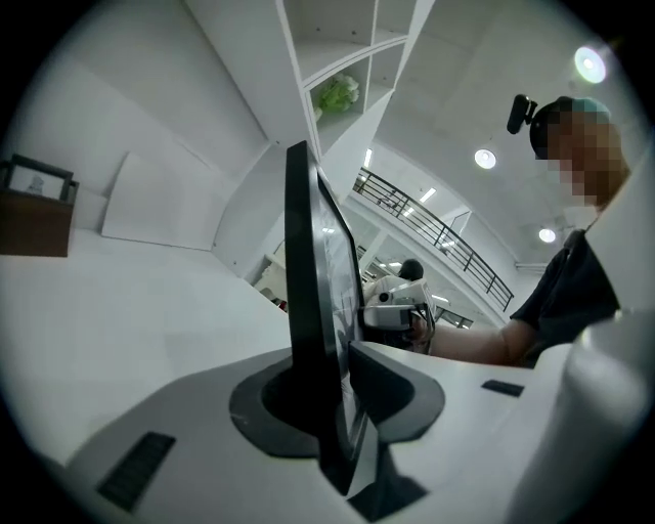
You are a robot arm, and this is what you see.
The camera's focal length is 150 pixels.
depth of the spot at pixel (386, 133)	3.41 meters
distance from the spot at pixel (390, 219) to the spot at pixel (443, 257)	1.80 meters
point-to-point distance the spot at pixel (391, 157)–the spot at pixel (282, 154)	4.81 meters
